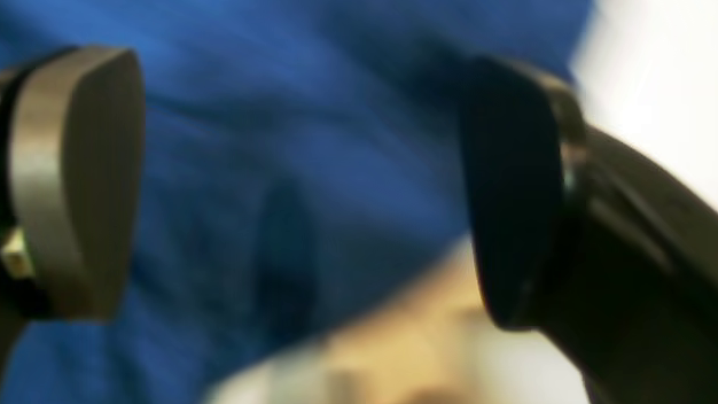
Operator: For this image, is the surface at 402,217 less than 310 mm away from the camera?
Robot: yes
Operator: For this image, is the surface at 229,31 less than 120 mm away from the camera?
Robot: no
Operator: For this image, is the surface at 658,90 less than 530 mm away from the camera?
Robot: yes
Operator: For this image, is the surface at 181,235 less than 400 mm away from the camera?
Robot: yes
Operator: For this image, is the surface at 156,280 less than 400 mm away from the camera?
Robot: yes
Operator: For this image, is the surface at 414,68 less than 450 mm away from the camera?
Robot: yes
